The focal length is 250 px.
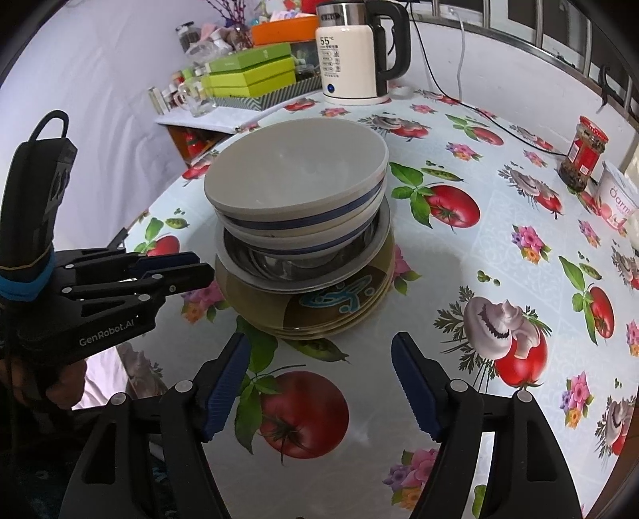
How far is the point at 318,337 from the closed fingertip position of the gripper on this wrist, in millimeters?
42

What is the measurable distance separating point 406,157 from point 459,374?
0.268 metres

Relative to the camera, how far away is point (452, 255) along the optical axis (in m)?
0.205

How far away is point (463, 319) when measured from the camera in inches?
6.82

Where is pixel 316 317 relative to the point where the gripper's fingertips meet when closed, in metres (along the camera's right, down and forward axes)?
(-0.003, -0.006, 0.032)

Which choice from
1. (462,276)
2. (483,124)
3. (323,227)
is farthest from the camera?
(483,124)

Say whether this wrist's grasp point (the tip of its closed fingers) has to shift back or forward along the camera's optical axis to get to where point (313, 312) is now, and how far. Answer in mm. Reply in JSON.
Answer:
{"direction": "forward", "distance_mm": 34}

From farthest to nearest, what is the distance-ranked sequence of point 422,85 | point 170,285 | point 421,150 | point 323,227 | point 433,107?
1. point 422,85
2. point 433,107
3. point 421,150
4. point 170,285
5. point 323,227

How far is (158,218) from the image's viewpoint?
0.305m

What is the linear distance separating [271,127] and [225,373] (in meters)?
0.167

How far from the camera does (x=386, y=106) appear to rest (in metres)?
0.396

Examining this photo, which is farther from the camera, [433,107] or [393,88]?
[393,88]

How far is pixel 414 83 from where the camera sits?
0.527 m

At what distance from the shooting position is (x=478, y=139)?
31.4 centimetres

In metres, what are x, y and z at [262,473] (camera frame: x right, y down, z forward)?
(-0.042, 0.149, 0.133)

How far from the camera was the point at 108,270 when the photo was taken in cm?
13.2

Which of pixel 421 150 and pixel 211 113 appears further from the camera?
pixel 211 113

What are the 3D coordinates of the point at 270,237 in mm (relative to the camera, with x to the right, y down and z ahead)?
(-24, -17, 118)

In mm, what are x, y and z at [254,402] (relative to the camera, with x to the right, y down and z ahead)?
(-50, 100, 164)

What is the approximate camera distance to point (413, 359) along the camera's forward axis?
9.2cm

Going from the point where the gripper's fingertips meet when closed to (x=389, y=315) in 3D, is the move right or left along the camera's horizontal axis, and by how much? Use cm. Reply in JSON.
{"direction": "right", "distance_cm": 5.5}

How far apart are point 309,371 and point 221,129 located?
0.543 meters

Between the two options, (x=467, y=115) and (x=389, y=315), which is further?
(x=467, y=115)

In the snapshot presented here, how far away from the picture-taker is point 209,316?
20.9 centimetres

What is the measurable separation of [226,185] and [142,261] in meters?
0.086

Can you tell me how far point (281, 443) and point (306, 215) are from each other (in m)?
0.156

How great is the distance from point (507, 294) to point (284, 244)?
7.82 inches
